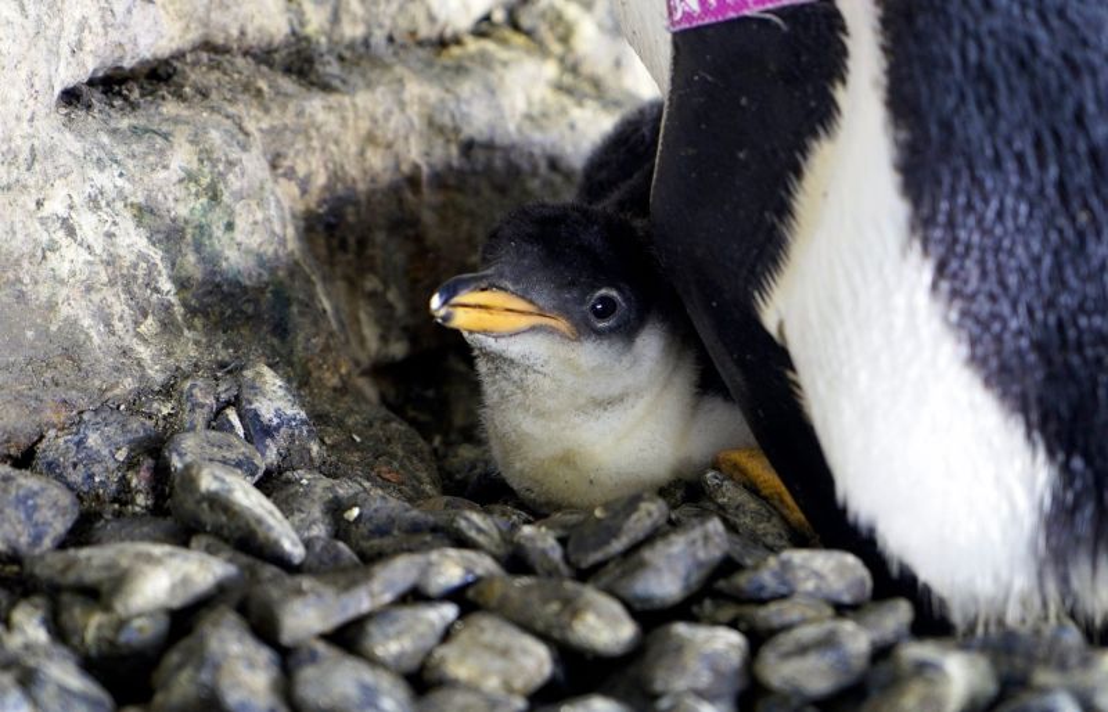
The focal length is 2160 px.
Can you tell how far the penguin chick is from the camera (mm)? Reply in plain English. I'd estimate 630 mm.
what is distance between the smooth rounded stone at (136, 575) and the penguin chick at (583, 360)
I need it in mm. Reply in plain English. It comes to 178 mm.
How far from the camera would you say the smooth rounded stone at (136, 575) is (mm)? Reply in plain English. I'd say 493 mm.
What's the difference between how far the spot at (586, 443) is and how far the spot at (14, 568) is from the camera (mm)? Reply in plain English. 120 mm.
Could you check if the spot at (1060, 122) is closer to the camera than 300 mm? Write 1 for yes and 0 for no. 0
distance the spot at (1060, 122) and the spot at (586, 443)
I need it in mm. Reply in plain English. About 190 mm, straight-line.
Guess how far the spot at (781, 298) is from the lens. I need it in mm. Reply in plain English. Roughly 533 mm.
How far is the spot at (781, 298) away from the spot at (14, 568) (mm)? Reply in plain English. Somewhere around 198 mm.
